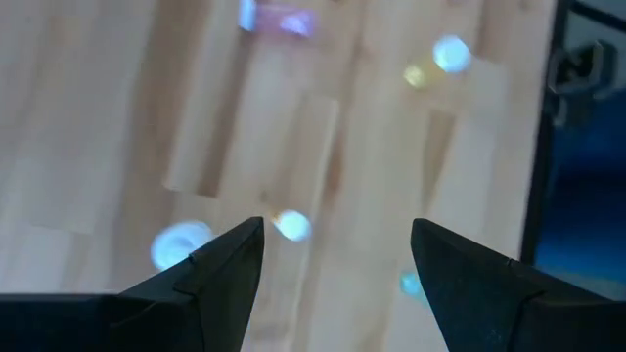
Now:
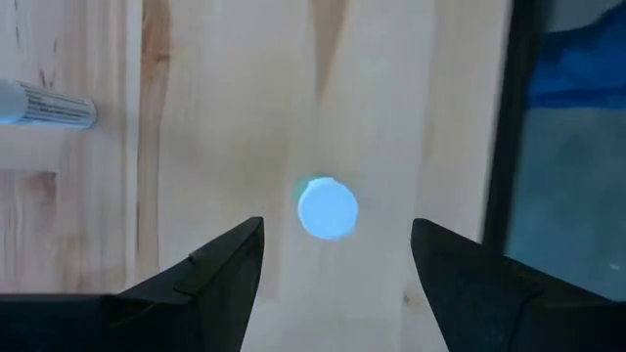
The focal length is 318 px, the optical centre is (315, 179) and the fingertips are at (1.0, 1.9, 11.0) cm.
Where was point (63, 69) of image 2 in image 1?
[275, 186]
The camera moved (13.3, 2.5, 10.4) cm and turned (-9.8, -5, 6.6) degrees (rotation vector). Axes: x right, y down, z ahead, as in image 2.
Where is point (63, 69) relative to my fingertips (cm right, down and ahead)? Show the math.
Match in image 1: (275, 186)
Lens distortion: small
With the camera's turn undone = (275, 186) rotated by (9.8, 5, -6.6) degrees = (301, 134)
Shift in x = 301 − 63 = 238 px
Pixels from centre = 301 − 315 = -14 px
Depth = (focal length × move right − pixels from centre × move ahead) / shift = (318 × 13.3 − (-14) × 10.4) / 238 = (4229.4 − (-145.6)) / 238 = 4375 / 238 = 18.4 cm
Right of the camera ≈ -14.8 cm
Down from the camera ≈ -6.4 cm
Offset = (right, down, depth) − fingertips = (-14.8, -6.4, 18.4) − (1.0, 1.9, 11.0) = (-15.8, -8.3, 7.4) cm
If I closed now, would that point be between the fingertips? no
